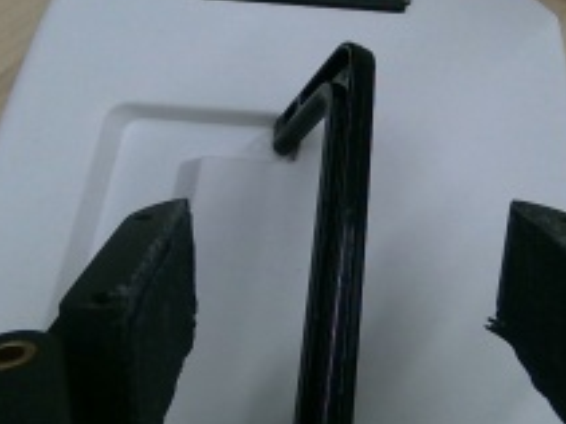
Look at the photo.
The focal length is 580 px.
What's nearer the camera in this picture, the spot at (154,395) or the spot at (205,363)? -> the spot at (154,395)
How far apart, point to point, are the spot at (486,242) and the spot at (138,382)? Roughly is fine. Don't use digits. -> twelve centimetres
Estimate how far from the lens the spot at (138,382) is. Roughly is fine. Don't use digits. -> seven centimetres
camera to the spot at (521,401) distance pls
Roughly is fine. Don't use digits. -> fourteen centimetres
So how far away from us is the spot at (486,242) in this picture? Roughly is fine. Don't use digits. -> sixteen centimetres
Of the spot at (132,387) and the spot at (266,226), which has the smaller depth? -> the spot at (132,387)
